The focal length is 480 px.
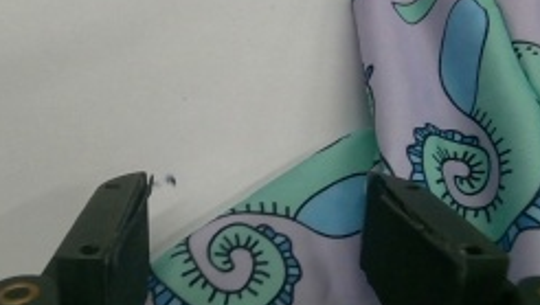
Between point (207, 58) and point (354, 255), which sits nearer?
point (354, 255)

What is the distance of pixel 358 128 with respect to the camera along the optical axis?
0.475ft

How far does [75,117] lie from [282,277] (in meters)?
0.07

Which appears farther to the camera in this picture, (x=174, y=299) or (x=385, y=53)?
(x=385, y=53)

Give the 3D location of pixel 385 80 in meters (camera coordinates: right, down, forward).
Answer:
(0.031, -0.020, 0.138)

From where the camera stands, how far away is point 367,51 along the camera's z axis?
15.2 centimetres

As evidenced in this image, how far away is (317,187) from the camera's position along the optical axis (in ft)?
0.38

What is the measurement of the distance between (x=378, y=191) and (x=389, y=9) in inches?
3.55

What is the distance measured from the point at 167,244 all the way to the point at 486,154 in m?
0.08

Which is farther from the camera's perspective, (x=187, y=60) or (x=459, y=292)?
(x=187, y=60)

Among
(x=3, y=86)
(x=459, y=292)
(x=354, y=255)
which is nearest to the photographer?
(x=459, y=292)

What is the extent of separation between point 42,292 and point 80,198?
5.5 centimetres

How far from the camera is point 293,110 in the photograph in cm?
14.6

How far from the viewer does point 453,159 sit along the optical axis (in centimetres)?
12.8

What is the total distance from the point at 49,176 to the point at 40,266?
0.078ft

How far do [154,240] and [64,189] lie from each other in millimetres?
29

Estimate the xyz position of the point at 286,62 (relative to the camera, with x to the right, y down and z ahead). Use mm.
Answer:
(5, -29, 156)

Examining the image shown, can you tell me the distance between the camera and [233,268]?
93 millimetres

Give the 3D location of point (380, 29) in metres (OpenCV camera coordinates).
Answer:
(0.033, -0.038, 0.154)

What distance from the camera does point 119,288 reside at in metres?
0.07

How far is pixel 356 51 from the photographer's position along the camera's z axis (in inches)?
6.60

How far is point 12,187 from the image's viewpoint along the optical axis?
10.9cm

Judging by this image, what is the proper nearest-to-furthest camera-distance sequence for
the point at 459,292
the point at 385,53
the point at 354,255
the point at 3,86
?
the point at 459,292
the point at 354,255
the point at 3,86
the point at 385,53
